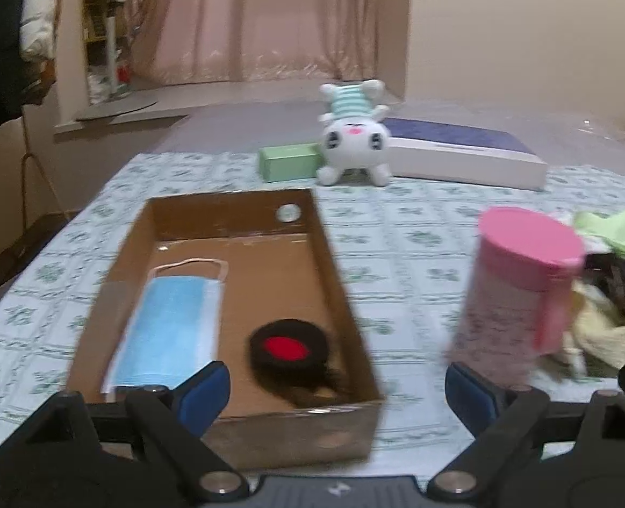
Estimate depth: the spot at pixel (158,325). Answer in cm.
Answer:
34.0 cm
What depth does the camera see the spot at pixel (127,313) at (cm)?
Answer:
36.8 cm
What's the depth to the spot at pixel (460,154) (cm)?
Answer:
70.0 cm
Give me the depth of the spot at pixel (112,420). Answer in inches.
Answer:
3.2 in
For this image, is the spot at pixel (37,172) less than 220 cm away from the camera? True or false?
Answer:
true
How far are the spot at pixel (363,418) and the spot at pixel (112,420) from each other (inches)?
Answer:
7.0 in
